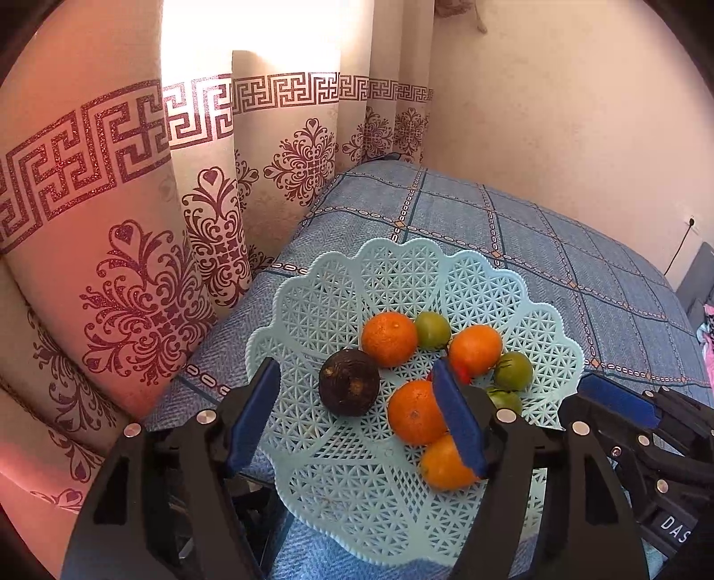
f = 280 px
[request] The surface at (429, 149) is how far from the camera?
[reply] Roughly 40.6 in
[request] Report the point-to-point distance between the surface at (350, 441) and the surface at (437, 106).
[reply] Roughly 46.3 in
[request] Is the surface at (219, 408) set back farther from the camera than the surface at (164, 259)? Return a boolean.
[reply] False
[request] Is the surface at (470, 93) at a shallower depth than the surface at (154, 312)? Return a boolean.
[reply] False
[request] Tell me the distance from the camera to the surface at (350, 441).
[reply] Roughly 5.9 in
[request] How far away does the surface at (437, 106) sit from the point where this was shot?
[reply] Roughly 35.2 in
[request] How far is the surface at (429, 149) away from the surface at (154, 312)?
[reply] Roughly 46.2 in
